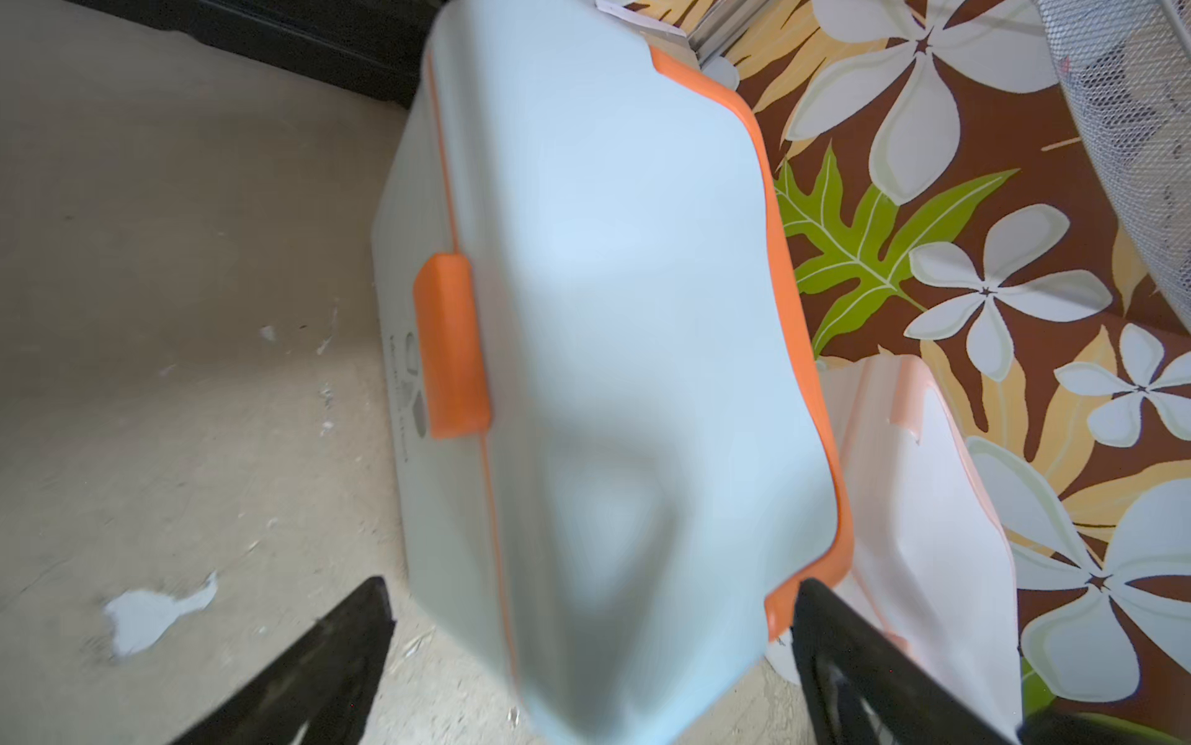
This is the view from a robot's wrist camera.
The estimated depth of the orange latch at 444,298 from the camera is 4 in.
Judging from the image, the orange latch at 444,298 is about 2 in long.
